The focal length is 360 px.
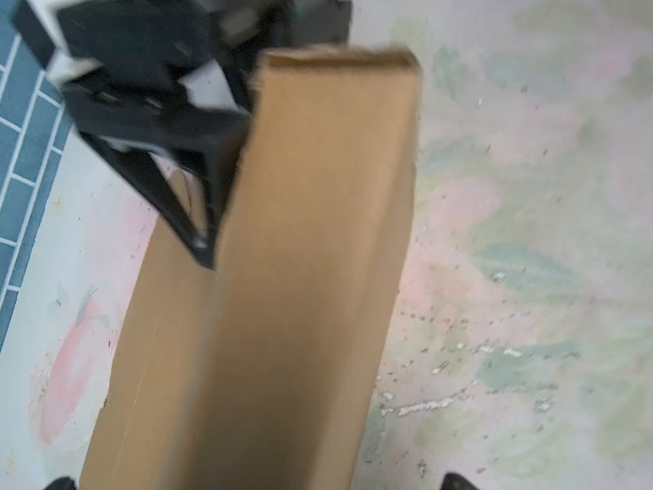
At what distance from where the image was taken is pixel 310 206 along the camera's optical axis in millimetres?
100

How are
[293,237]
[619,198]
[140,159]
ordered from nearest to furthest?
[293,237], [140,159], [619,198]

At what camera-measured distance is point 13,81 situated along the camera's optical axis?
0.471 metres

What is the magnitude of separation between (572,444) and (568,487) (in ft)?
0.063

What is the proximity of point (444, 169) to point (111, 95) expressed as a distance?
0.214 m

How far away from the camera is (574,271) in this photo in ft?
0.743

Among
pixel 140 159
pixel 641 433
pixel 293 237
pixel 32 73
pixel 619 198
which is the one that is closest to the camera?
pixel 293 237

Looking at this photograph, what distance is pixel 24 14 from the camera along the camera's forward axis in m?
0.153

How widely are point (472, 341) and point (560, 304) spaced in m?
0.046

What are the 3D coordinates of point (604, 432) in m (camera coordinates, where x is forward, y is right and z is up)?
(0.201, 0.131, -0.086)

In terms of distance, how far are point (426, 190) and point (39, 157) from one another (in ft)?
1.891

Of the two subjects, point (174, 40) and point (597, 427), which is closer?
point (174, 40)

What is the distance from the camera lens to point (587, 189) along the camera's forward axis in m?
0.237

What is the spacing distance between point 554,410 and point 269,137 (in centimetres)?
20.0

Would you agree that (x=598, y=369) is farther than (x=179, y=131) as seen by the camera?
Yes

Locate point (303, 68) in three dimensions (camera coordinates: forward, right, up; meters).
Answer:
(0.107, -0.008, 0.046)

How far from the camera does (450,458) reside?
21.8 centimetres

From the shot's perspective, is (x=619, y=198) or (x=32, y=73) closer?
(x=619, y=198)

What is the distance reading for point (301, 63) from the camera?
107mm

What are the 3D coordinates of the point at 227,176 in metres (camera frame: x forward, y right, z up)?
(0.122, -0.034, 0.021)

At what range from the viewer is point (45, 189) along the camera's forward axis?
51.8cm

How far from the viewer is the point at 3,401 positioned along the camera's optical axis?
408 millimetres

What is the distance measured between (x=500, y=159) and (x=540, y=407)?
137mm
